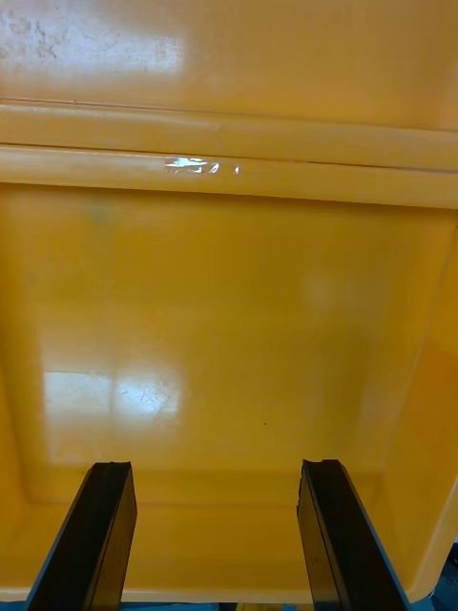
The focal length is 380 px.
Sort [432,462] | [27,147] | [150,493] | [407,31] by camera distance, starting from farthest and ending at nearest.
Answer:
[150,493] > [432,462] > [407,31] > [27,147]

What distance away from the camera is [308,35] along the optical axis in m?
0.19

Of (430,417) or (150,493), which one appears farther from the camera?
(150,493)

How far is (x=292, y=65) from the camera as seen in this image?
0.651 feet

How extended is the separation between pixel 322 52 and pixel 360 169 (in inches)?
3.34

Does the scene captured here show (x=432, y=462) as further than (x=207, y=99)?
Yes

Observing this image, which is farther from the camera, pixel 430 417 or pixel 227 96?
pixel 430 417

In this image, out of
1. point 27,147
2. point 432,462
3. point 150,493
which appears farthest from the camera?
point 150,493

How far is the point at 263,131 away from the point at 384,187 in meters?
0.06

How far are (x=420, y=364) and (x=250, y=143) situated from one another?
20.6 cm

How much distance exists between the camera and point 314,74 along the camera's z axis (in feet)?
0.66

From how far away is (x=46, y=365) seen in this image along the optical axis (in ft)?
0.86

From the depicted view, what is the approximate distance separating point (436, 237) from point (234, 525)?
0.879 feet

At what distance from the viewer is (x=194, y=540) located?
11.53 inches

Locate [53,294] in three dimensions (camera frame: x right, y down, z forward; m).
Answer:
(-0.108, -0.001, 0.243)

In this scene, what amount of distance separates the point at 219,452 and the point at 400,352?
0.515 ft

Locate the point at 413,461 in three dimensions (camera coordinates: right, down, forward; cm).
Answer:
(14.1, 12.1, 27.1)

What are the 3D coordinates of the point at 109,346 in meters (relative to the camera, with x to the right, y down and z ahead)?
(-0.076, 0.034, 0.258)

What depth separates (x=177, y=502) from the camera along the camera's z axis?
1.037 ft

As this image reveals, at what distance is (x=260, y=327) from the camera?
25.6 centimetres

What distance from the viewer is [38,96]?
0.20m

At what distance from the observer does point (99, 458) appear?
296 millimetres

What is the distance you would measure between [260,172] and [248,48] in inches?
3.41
